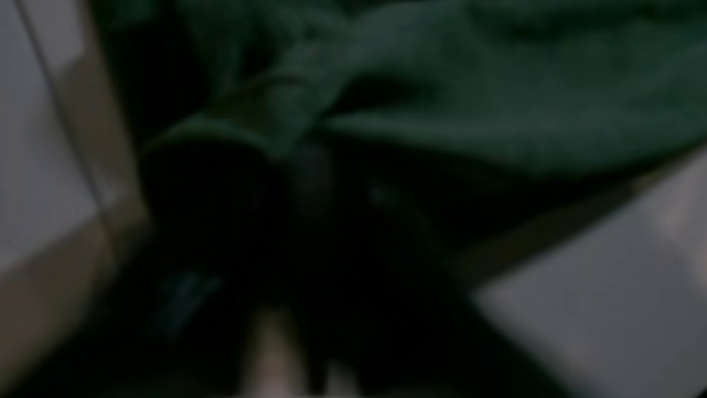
How far does the surface at (567, 64) lie from the point of view of this shot?
[A] 21.6 centimeters
[B] 31.8 centimeters
=> [A]
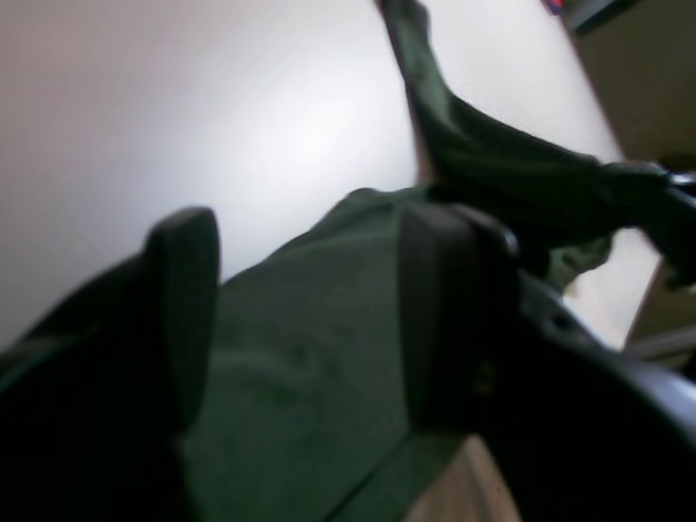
How far does the surface at (301, 68) lie from the point of view of this shot?
[A] 63.9 centimeters
[B] 36.2 centimeters
[C] 20.5 centimeters
=> [B]
